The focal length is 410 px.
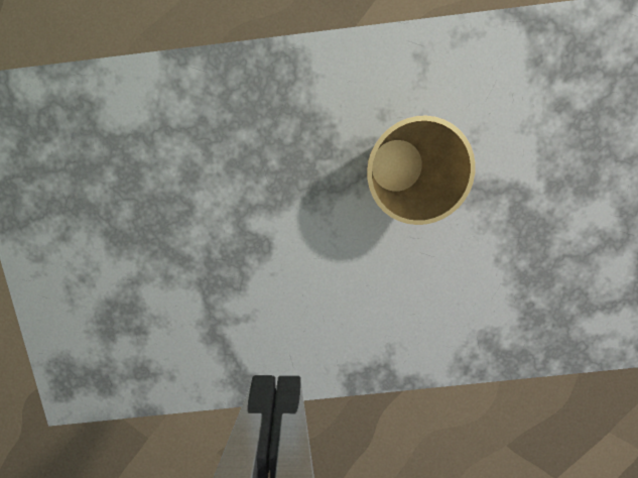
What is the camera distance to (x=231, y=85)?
1.117 ft

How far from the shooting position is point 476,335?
1.274 ft

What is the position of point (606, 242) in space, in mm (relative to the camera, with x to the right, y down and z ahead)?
(258, 3, 369)

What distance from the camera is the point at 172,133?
13.75 inches

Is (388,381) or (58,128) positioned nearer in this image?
(58,128)

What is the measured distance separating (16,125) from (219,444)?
1.138ft

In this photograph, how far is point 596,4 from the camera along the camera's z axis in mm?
327

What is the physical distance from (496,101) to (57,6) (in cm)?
36.4

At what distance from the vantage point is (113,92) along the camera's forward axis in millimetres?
342

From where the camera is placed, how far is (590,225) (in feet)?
1.199

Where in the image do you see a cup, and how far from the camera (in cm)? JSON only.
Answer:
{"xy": [420, 169], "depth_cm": 35.1}

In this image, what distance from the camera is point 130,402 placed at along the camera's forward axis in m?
0.405

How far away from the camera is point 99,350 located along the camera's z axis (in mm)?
393

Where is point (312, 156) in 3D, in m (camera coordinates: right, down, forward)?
(-0.005, -0.071, 0.353)

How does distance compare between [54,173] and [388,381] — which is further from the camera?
[388,381]

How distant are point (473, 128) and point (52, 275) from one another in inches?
15.58

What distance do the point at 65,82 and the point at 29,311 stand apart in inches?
8.28
